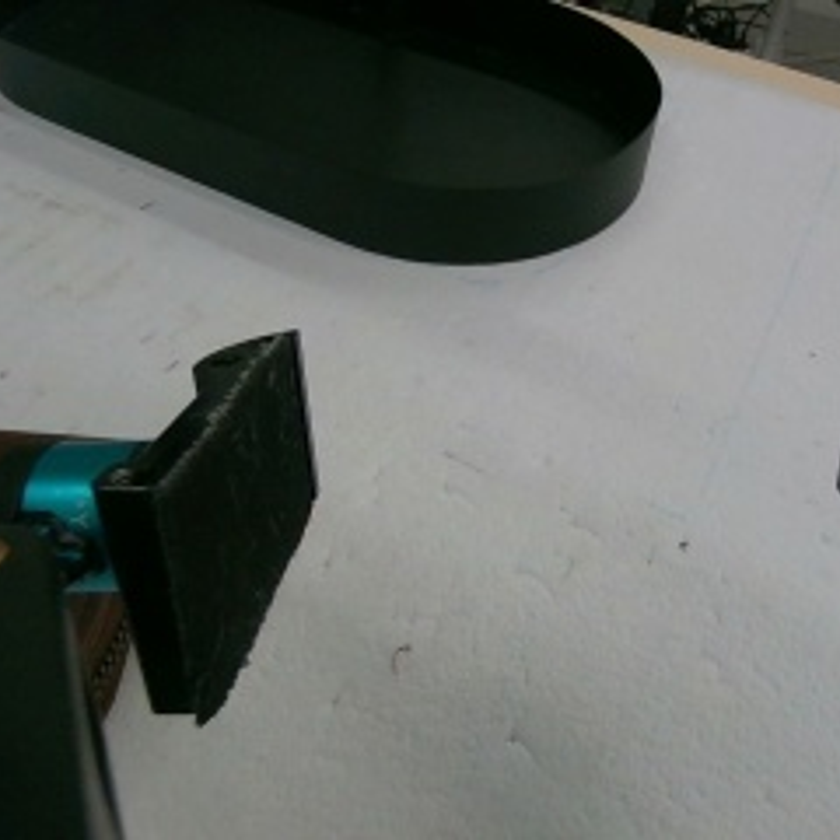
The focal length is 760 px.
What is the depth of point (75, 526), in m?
0.076
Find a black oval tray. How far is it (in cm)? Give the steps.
Location: (421, 124)
Opposite edges: (78, 131), (649, 131)
Span in pixels = 649 - 78 = 571 px
Real span ≈ 21.6 cm
Distance = focal length × real span / span in pixels = 760 × 21.6 / 571 = 28.7 cm
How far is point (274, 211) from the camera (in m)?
0.262
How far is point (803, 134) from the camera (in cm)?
33.2
